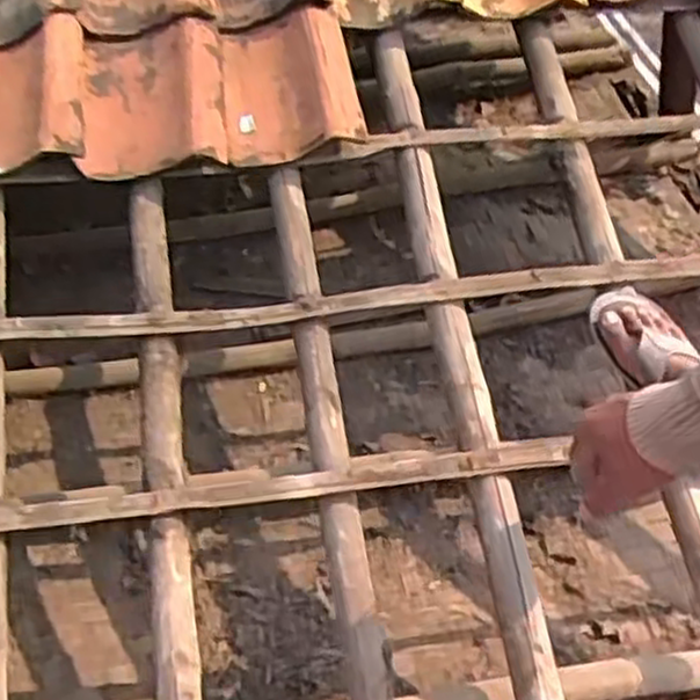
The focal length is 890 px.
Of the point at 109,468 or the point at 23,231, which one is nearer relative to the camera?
the point at 109,468

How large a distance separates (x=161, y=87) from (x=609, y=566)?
1.03m

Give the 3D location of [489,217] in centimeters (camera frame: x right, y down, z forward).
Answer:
(31.7, -30.2, 203.9)

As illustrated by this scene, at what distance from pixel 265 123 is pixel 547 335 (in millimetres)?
787

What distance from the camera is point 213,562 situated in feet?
4.97

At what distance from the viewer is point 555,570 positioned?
4.897 ft

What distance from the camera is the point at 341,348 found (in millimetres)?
1786

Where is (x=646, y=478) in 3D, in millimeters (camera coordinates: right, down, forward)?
(210, 91, 646)

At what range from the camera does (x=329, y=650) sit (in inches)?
55.06

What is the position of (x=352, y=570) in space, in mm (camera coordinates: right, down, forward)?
(3, 267, 1089)

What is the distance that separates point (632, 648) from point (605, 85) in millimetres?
1465

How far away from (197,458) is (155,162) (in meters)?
0.62

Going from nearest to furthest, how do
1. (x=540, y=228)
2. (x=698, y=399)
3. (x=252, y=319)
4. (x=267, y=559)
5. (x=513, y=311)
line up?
(x=698, y=399) → (x=252, y=319) → (x=267, y=559) → (x=513, y=311) → (x=540, y=228)

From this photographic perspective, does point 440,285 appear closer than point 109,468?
Yes

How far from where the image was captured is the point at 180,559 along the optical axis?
1071 mm

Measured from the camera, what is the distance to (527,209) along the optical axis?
2070mm

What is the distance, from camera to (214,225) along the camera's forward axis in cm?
198.8

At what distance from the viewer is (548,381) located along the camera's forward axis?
1.77 metres

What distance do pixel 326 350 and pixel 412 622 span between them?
0.51 m

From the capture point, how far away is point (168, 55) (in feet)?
4.25

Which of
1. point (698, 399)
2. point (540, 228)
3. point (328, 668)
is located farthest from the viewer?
point (540, 228)

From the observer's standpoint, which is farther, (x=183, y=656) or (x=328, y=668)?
(x=328, y=668)

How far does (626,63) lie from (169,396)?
5.826 feet
